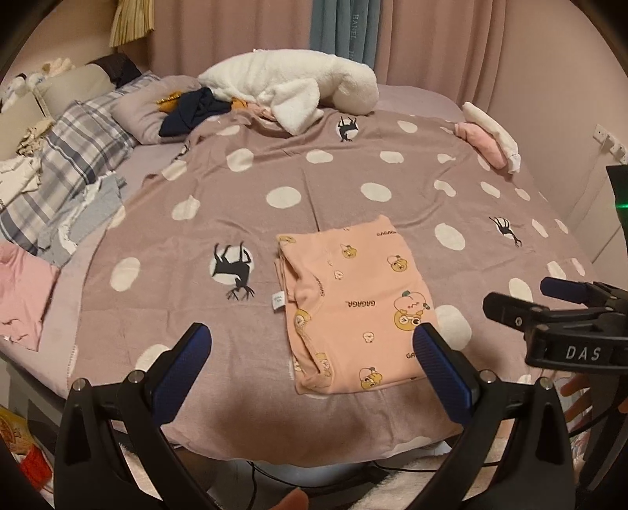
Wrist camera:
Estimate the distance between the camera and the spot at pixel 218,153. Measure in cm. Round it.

I'd estimate 51 cm.

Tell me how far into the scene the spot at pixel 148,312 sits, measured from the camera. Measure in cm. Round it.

Estimated at 26 cm.

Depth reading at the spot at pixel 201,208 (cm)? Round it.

41 cm.

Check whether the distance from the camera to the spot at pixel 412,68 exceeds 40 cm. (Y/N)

Y

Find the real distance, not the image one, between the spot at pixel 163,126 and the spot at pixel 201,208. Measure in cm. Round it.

I'd say 47 cm.

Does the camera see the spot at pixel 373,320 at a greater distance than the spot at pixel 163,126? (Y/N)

N

